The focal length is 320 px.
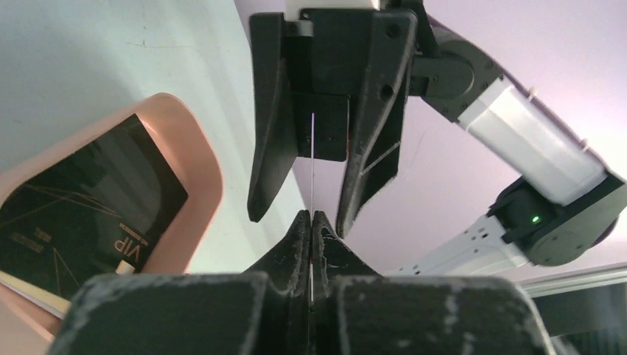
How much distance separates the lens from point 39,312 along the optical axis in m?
0.153

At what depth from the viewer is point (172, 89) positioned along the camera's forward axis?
325 mm

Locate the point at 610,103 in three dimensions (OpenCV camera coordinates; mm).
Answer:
(585, -148, 624)

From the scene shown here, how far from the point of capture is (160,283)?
3.3cm

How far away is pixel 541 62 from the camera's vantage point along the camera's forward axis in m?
0.618

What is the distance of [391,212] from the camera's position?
788 millimetres

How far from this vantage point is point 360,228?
0.813 m

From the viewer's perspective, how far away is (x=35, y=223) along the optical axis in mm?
154

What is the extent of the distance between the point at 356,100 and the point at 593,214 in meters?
0.303

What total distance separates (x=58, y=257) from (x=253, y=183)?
10.5 cm

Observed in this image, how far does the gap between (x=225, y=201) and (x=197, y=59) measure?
18.2 cm

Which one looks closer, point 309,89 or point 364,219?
point 309,89

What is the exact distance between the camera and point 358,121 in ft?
0.571

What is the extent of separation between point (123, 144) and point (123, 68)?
78 mm

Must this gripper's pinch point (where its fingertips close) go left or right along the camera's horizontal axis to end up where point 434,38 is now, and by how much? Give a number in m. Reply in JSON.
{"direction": "right", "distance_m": 0.098}

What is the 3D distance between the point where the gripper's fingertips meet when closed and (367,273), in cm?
7.1

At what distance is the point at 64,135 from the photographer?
0.639 feet

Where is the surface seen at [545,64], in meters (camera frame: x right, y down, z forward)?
(0.452, -0.224, 0.618)

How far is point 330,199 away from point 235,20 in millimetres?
448

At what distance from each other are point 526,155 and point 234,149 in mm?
342

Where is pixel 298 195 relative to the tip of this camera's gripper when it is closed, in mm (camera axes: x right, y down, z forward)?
(-35, 19, 548)

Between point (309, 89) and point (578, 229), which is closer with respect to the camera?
point (309, 89)

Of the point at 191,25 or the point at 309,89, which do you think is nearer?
the point at 309,89

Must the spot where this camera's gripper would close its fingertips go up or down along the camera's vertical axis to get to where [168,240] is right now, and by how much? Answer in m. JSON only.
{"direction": "down", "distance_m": 0.029}

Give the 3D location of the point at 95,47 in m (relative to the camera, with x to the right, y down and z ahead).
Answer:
(-0.166, -0.099, 0.237)

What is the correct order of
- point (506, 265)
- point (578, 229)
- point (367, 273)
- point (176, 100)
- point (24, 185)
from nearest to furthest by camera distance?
point (367, 273) → point (24, 185) → point (176, 100) → point (578, 229) → point (506, 265)

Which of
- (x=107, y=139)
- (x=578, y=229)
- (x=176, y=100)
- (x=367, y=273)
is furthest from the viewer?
(x=578, y=229)
